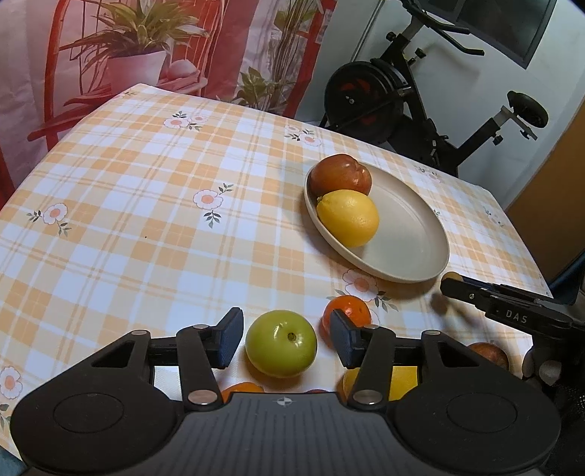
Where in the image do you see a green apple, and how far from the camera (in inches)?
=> [281, 343], 6.0 inches
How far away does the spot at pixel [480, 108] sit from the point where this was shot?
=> about 43.1 inches
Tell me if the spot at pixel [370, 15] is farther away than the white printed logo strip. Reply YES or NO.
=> There isn't a white printed logo strip in this view.
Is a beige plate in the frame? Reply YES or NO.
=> YES
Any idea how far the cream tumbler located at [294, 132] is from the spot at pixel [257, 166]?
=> I can't answer that: there isn't a cream tumbler in the photo.
